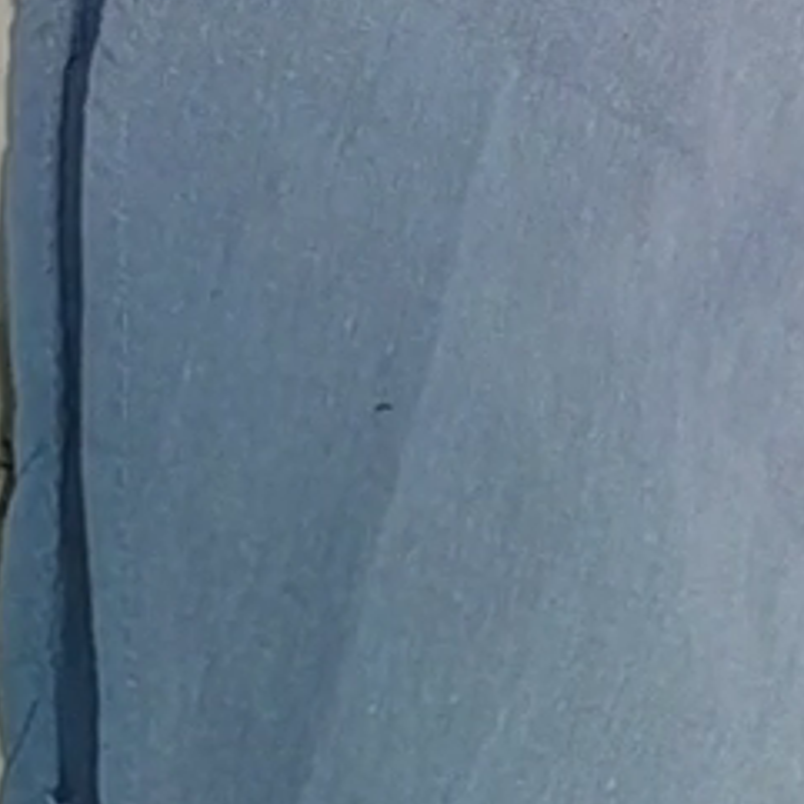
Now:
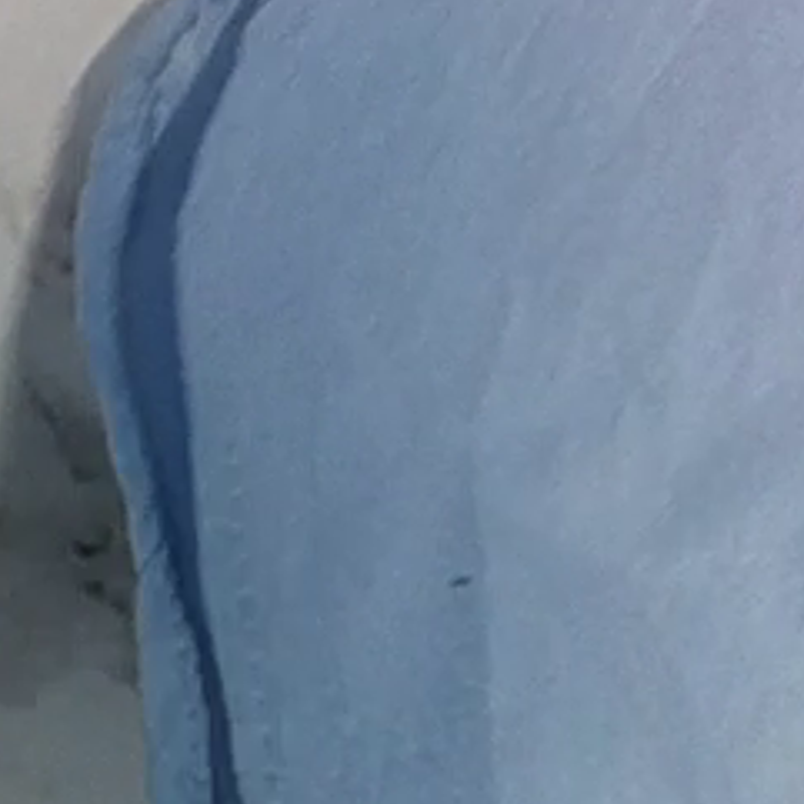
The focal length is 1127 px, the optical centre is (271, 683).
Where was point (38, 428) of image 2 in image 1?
out of view
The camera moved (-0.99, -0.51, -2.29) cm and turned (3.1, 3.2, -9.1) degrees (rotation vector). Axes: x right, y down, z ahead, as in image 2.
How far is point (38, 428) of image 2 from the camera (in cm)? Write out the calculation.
Same point in image 1: out of view, so can't triangulate
Depth ≈ 13.3 cm
